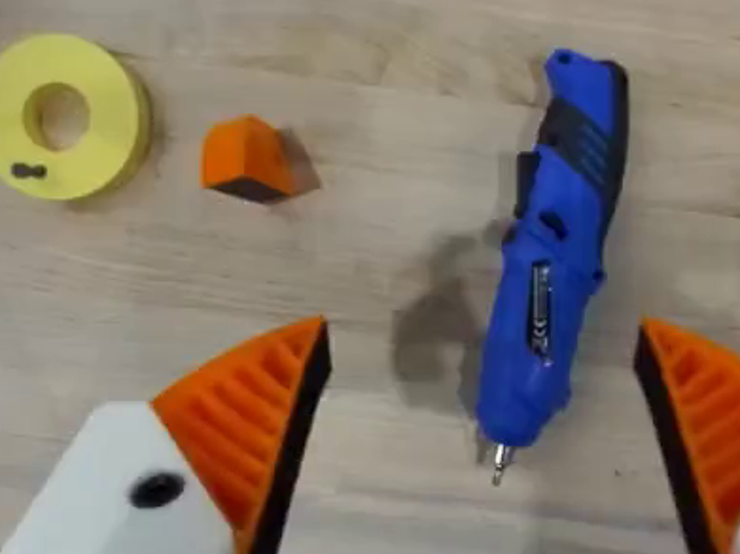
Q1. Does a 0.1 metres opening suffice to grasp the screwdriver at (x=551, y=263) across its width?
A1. yes

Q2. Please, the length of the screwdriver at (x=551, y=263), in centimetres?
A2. approximately 20.1 centimetres

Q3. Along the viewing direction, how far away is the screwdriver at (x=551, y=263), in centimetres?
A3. approximately 34.6 centimetres

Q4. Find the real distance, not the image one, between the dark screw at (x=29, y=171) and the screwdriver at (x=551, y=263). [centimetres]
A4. approximately 27.8 centimetres

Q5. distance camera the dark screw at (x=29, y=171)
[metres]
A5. approximately 0.365 metres

